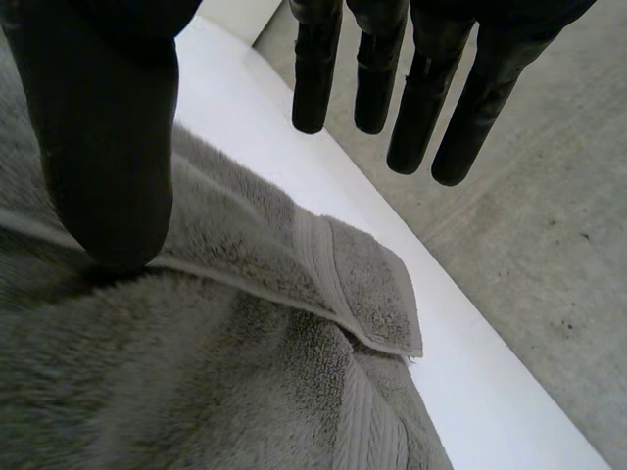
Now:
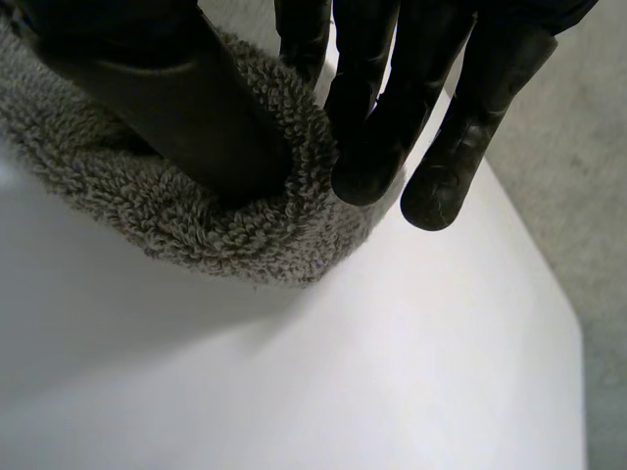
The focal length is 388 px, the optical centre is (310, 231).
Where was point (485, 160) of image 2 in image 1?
[598, 453]
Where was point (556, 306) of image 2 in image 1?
out of view
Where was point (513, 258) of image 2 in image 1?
out of view
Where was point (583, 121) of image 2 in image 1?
out of view
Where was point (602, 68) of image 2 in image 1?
out of view
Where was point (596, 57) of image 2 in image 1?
out of view
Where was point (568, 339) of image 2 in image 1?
out of view
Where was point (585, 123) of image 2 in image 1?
out of view
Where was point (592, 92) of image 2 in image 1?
out of view
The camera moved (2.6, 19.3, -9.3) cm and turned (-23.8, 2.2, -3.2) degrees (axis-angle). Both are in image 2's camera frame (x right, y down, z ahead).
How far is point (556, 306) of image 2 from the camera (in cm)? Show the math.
Match in image 1: out of view, so can't triangulate
Estimated depth: about 58.3 cm
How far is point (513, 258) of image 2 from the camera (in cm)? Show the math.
Match in image 1: out of view, so can't triangulate
Estimated depth: about 54.5 cm
